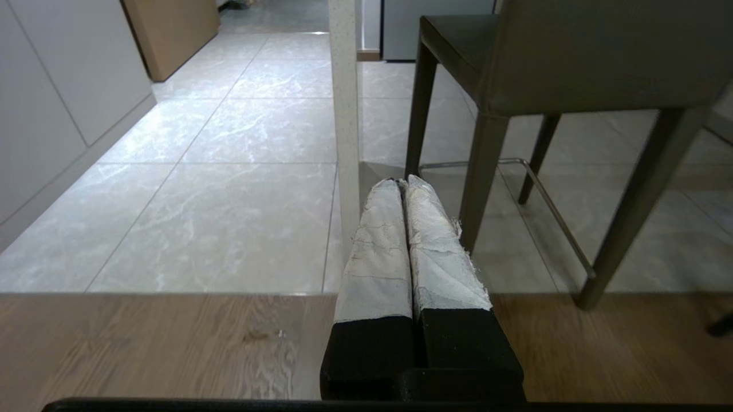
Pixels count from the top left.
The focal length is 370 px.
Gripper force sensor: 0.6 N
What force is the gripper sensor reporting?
0.6 N
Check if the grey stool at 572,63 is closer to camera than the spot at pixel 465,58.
Yes.
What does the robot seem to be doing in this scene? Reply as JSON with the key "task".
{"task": "moving through or looking over a room with an empty gripper"}
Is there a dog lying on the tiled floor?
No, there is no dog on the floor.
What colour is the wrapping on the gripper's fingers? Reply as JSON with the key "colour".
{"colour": "white"}
